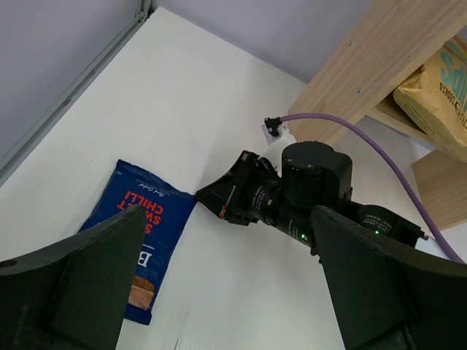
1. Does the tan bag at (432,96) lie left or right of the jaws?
Right
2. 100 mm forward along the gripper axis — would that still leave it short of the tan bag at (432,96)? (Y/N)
Y
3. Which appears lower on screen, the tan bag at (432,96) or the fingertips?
The fingertips
